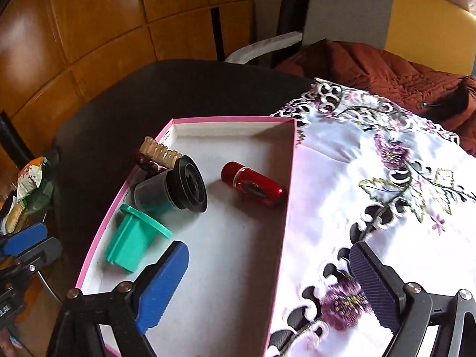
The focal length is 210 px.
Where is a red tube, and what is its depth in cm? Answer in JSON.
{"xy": [253, 183], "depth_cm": 20.0}
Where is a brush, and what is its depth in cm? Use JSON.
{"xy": [157, 154], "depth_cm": 20.0}
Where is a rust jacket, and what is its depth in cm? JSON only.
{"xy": [406, 80], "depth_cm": 48.2}
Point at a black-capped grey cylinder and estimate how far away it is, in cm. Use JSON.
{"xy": [177, 191], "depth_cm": 17.3}
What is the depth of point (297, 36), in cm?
76.8
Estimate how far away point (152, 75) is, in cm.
52.3
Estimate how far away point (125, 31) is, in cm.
53.3
